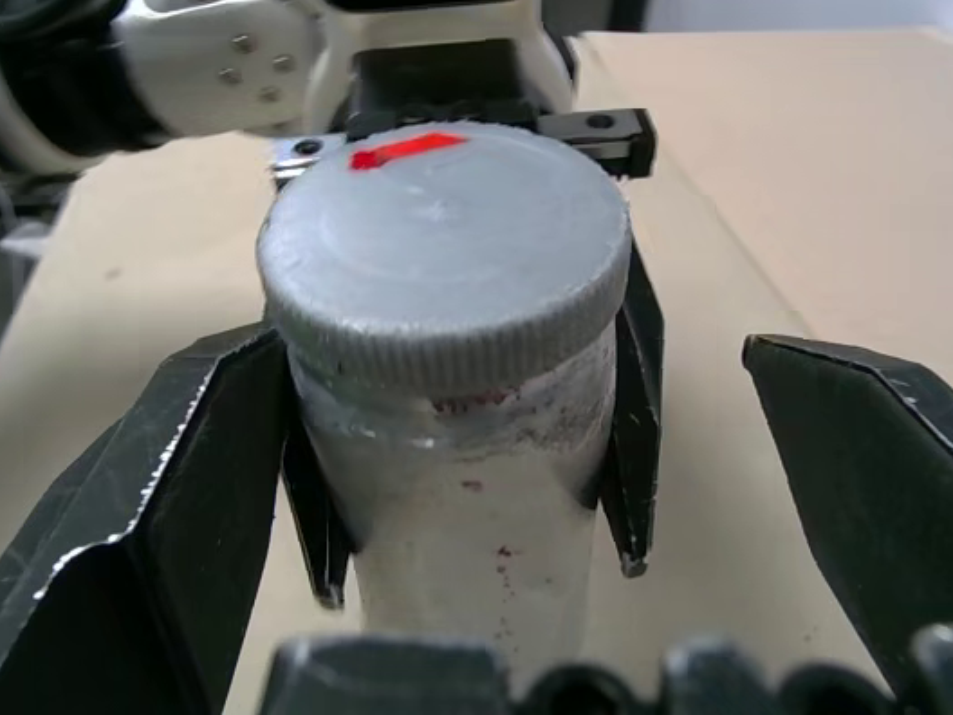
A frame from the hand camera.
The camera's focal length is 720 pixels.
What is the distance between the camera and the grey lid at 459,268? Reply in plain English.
From where the picture was taken, the grey lid at 459,268 is about 7.7 centimetres away.

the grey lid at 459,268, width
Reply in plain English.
To grasp the grey lid at 459,268, the gripper must open about 4.2 centimetres.

